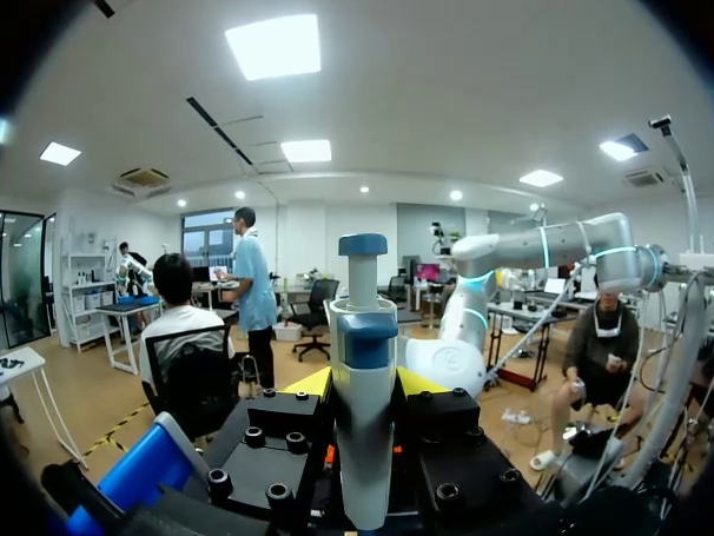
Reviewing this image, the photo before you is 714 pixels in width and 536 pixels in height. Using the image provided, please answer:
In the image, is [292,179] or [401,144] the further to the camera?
[292,179]

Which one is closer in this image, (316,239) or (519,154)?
(519,154)

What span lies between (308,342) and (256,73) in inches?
132.76

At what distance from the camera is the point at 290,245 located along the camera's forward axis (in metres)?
5.08

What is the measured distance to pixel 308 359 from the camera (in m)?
2.96

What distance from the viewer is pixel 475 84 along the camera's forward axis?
1477 mm

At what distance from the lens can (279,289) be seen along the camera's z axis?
4.11m

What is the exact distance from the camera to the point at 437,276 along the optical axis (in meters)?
5.34

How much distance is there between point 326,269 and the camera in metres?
5.28

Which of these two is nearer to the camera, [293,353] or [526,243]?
[526,243]

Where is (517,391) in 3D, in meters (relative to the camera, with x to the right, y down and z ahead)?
(1.509, 1.154, 1.782)

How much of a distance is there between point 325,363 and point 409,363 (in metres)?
2.81

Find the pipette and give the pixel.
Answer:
[362, 369]

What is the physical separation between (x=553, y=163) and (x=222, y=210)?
6588mm

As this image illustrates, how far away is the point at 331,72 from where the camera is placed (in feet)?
4.88

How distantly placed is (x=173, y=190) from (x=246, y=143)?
2076 millimetres

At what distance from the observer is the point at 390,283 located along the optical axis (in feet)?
16.22

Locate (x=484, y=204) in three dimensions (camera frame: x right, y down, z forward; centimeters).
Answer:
(297.2, -150.8, 517.7)
